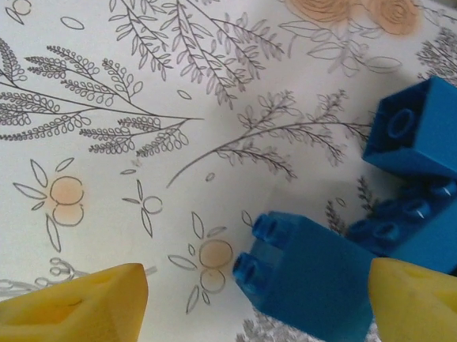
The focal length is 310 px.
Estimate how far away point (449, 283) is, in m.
0.072
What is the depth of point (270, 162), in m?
0.128
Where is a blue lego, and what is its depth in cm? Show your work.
Pixel: (302, 276)
Edge pixels: (289, 324), (332, 231)
Apparent size = √((332 − 289)² + (324 − 231)²) = 102 px
Actual size ≈ 3.1 cm
Distance = focal length × actual size ÷ apparent size = 310 × 3.1 ÷ 102 = 9.4 cm
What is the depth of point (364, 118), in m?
0.142
